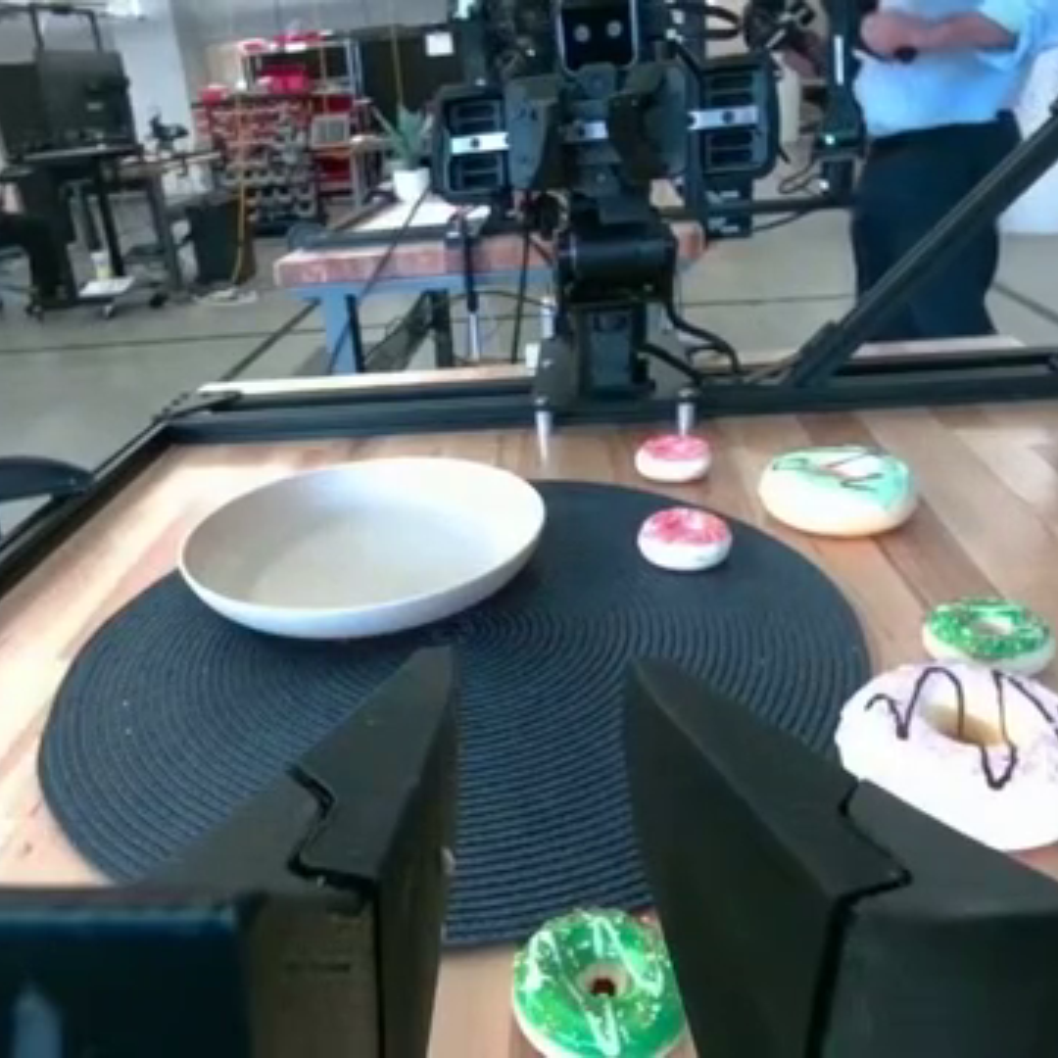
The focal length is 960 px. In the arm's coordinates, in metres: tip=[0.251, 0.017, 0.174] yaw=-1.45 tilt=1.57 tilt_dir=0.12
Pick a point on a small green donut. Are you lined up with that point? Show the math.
Small green donut: at (991, 633)
Where the gripper would land if lowered vertically: below the image
Error right in the image ≈ 0.195 m
Error up in the image ≈ 0.267 m
Image right, in the arm's axes = (cos(yaw), sin(yaw)) = (cos(-1.45), sin(-1.45)) = (0.121, -0.993)
Image up, in the arm's axes = (-sin(yaw), cos(yaw)) = (0.993, 0.121)
Move = error right · image right + error up · image up = 0.195 · (0.121, -0.993) + 0.267 · (0.993, 0.121) = (0.289, -0.161) m
New position = tip + move = (0.251, 0.017) + (0.289, -0.161) = (0.540, -0.144) m
Distance to move = √(0.289² + (-0.161)²) = 0.331 m
Lined up (within 0.02 m)? 0.331 ≥ 0.02, so no
